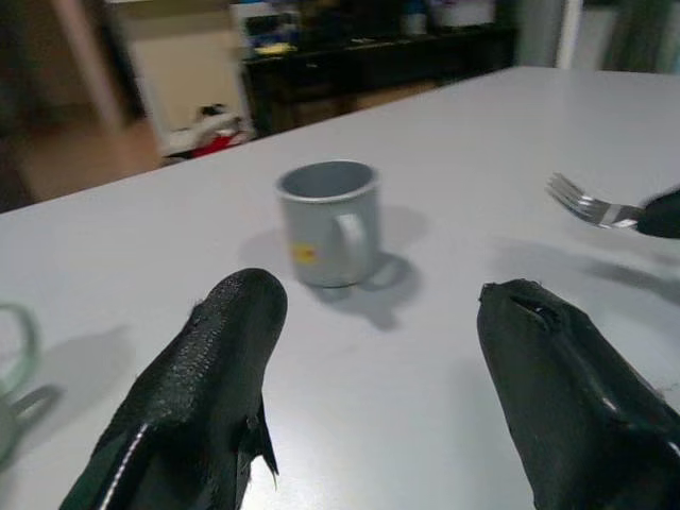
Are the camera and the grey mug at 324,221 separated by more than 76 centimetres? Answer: No
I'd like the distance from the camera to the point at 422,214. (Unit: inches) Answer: ~17.2 inches
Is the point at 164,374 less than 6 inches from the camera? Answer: Yes
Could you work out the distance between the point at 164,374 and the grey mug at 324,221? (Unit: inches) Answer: ~9.7 inches
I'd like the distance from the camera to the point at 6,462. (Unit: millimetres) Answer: ~235 millimetres
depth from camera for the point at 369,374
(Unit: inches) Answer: ~10.4 inches
